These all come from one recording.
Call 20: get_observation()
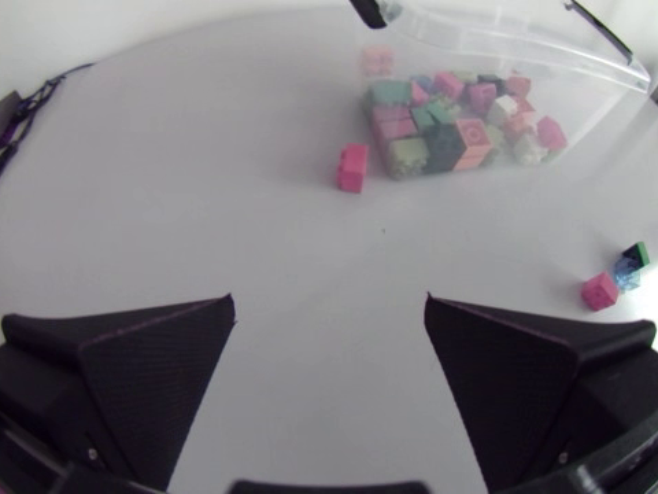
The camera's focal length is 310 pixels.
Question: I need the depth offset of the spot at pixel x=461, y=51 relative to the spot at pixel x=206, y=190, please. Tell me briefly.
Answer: -160 millimeters, approximately.

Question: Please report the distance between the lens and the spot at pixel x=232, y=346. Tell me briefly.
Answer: Maybe 228 millimeters.

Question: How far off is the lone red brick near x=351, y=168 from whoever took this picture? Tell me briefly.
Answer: Looks like 257 millimeters.

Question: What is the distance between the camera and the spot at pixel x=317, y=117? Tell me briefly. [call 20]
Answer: Around 319 millimeters.

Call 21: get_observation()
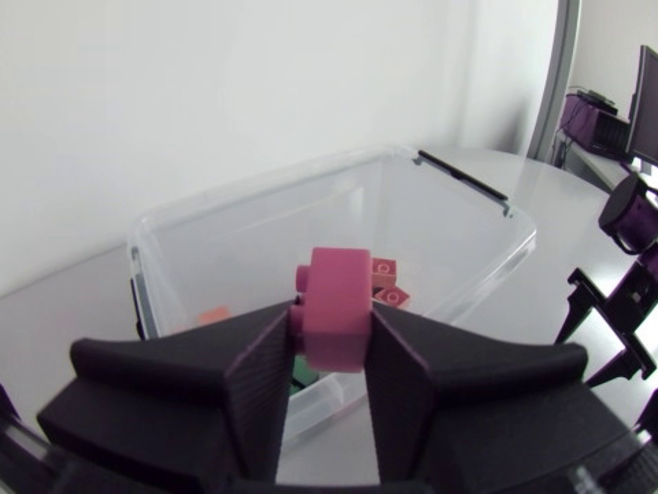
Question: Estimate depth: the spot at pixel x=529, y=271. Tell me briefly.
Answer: That's 423 millimeters.

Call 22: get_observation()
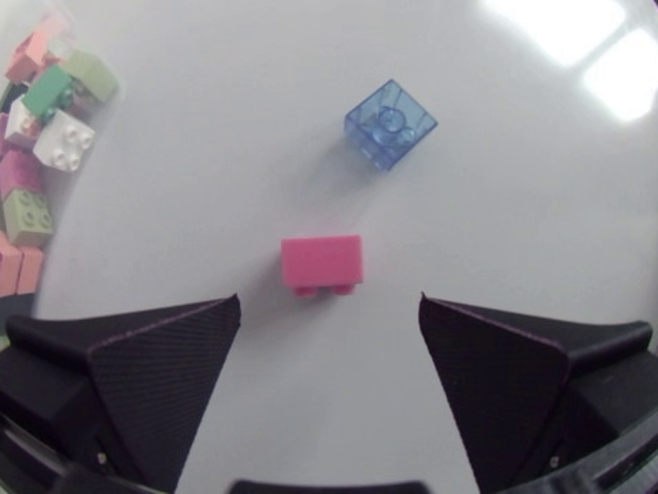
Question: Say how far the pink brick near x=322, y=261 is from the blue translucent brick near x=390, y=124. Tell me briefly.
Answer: About 69 millimeters.

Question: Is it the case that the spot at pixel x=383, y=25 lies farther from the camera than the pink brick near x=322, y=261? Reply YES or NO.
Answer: YES

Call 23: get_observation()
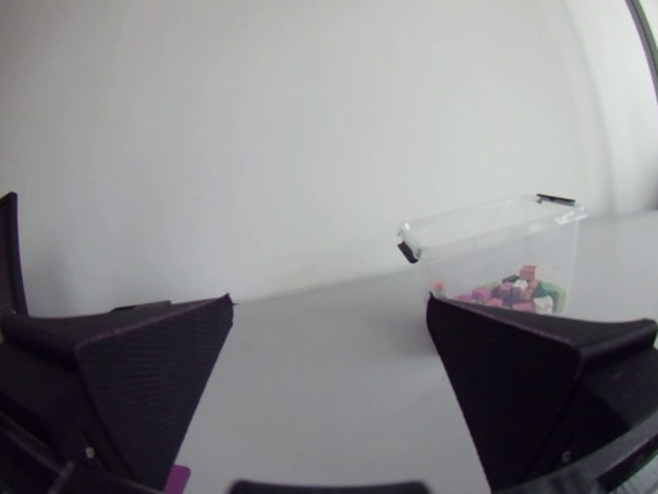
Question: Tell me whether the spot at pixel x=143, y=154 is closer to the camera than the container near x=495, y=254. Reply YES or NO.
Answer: NO

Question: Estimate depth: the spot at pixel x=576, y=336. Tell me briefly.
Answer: The spot at pixel x=576, y=336 sits about 47 millimeters away.

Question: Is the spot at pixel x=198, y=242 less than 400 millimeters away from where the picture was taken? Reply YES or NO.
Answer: NO

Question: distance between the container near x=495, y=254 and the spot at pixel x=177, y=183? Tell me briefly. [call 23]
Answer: Around 779 millimeters.

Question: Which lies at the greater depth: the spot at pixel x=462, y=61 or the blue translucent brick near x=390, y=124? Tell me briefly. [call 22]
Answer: The spot at pixel x=462, y=61, it's more distant.

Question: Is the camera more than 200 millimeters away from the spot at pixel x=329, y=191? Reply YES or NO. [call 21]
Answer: YES

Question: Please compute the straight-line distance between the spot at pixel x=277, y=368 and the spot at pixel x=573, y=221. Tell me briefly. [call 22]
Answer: roughly 196 millimeters

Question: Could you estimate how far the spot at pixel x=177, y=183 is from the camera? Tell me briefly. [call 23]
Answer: Approximately 774 millimeters.

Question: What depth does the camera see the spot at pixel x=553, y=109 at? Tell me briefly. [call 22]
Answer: I'd estimate 153 millimeters.

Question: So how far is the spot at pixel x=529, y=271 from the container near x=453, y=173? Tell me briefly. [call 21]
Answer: That's roughly 278 millimeters.

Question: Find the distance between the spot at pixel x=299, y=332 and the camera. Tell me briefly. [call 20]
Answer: I'd estimate 234 millimeters.

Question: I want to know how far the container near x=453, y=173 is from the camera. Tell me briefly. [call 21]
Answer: I'd estimate 271 millimeters.

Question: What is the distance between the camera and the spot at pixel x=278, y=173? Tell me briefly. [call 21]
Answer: The camera is 262 millimeters from the spot at pixel x=278, y=173.

